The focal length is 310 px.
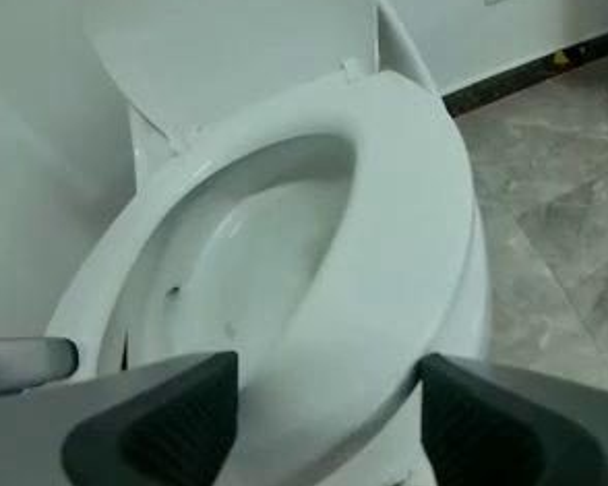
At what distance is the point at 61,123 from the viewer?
68.7 cm

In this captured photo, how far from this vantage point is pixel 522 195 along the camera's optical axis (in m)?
0.621

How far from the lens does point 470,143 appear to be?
2.494ft

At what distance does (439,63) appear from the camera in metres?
0.692

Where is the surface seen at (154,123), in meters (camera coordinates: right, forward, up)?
(-0.222, 0.412, 0.170)

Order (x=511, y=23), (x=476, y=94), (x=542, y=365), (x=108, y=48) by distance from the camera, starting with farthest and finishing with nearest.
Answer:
(x=476, y=94), (x=511, y=23), (x=542, y=365), (x=108, y=48)

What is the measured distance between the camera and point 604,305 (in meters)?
0.434

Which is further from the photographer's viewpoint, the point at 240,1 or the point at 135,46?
the point at 135,46

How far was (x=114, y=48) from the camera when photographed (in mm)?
339

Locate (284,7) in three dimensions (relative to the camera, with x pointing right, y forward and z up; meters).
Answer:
(-0.027, 0.304, 0.274)

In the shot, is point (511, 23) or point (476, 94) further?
point (476, 94)

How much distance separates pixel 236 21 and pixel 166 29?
3.77 inches

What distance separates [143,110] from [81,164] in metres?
0.580

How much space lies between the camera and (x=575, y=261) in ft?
1.631

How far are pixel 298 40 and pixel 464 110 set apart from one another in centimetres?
70.6

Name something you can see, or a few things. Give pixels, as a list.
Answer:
- seat (408, 214)

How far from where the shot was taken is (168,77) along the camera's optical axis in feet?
1.215

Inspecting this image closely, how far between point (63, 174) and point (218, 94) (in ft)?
2.253
